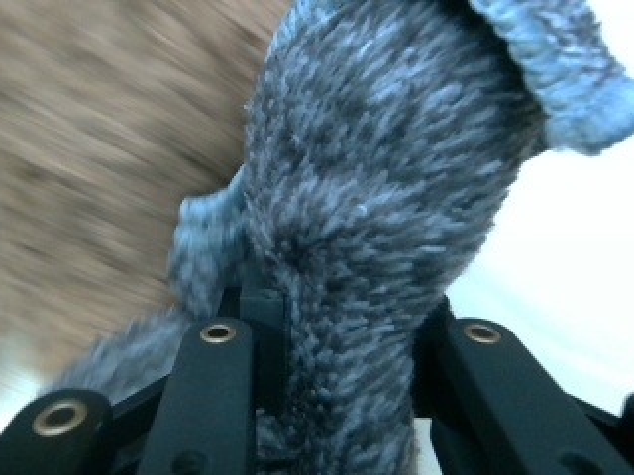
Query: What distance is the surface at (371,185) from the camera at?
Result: About 6.4 cm from the camera.
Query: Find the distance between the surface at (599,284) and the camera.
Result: About 16.9 cm.
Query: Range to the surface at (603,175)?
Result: It's 18.4 cm away.
